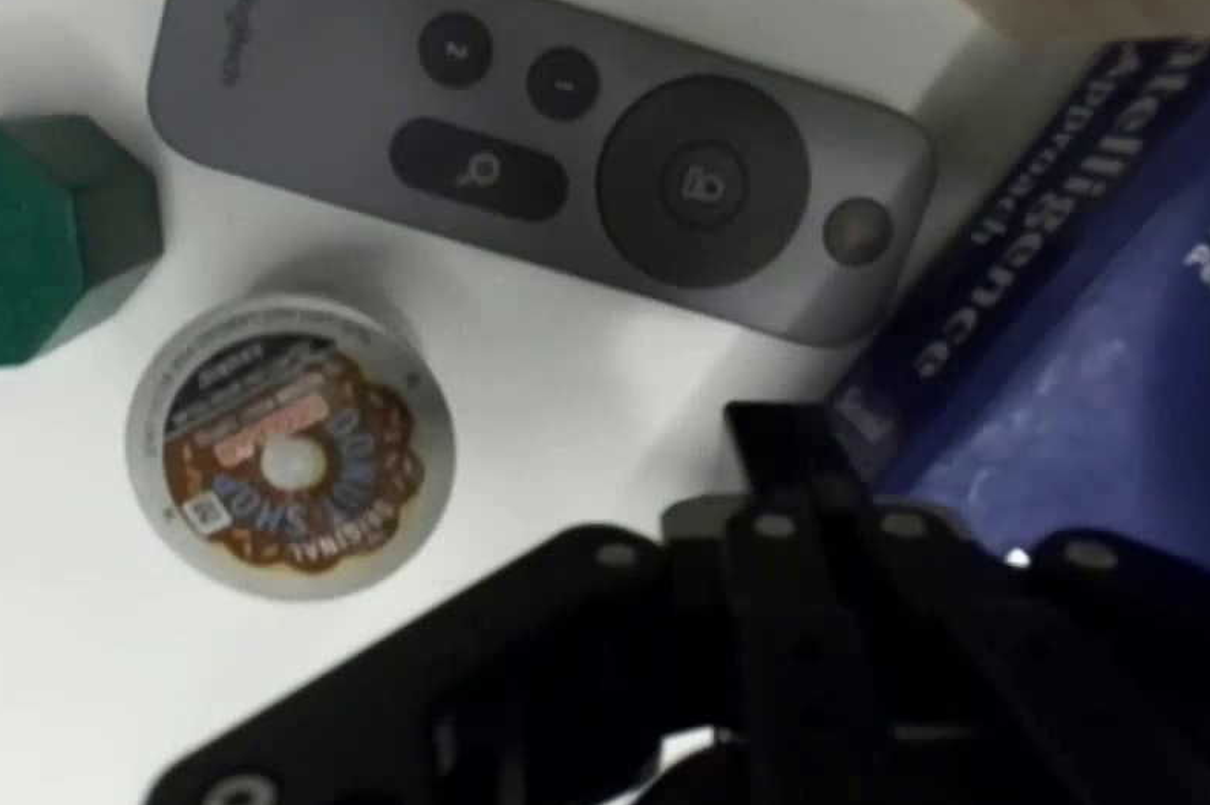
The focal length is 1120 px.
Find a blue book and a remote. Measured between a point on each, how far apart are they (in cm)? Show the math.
Blue book: at (1129, 372), depth ≈ 17.9 cm
Remote: at (374, 81), depth ≈ 20.1 cm
Gap in the image plane ≈ 13.4 cm
Depth gap = 20.1 − 17.9 = 2.2 cm
Straight-line distance = √(gap in the image plane² + depth gap²) = √(13.4² + 2.2²) = 13.6 cm
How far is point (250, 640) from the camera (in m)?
0.232
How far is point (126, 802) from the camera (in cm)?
24.0
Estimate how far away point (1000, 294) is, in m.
0.189
